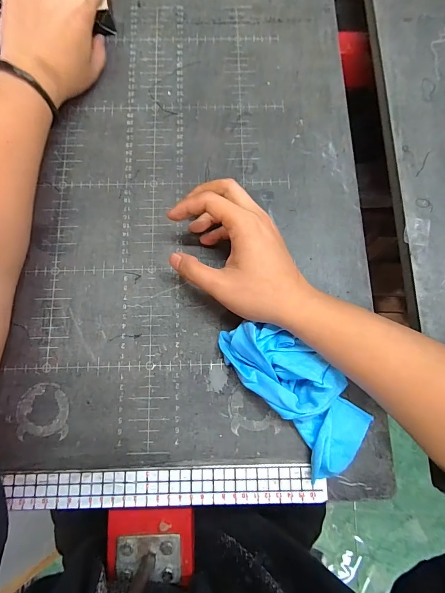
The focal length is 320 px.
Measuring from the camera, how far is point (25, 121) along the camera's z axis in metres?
0.287

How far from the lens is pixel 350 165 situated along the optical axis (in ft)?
1.233

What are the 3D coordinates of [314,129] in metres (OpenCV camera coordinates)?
(0.105, -0.191, 0.386)

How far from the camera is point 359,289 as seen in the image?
0.335 m

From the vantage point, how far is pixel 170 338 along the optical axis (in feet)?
1.044

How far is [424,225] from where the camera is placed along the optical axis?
0.354 metres

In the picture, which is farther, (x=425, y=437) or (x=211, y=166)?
(x=211, y=166)

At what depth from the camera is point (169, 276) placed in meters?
0.336

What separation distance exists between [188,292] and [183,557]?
0.827ft

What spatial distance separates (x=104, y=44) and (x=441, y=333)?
1.627 feet

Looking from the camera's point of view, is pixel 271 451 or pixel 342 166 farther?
pixel 342 166

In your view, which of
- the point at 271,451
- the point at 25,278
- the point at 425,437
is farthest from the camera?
the point at 25,278

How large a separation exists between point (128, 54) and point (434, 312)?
1.504 ft

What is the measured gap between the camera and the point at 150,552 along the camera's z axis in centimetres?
28.3

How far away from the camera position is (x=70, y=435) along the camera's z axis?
29.2 centimetres

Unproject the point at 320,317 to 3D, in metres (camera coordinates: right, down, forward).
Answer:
(0.081, 0.018, 0.269)

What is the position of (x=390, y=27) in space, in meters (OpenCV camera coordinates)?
(0.206, -0.329, 0.421)

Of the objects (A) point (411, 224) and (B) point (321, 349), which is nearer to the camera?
(B) point (321, 349)

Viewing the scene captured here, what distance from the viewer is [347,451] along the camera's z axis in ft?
0.952

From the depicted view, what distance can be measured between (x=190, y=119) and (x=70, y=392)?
0.328m

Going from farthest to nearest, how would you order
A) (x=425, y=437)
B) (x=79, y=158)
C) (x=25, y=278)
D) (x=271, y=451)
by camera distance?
(x=79, y=158)
(x=25, y=278)
(x=271, y=451)
(x=425, y=437)

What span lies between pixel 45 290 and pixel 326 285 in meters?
0.288

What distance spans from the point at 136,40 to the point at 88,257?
0.284 meters
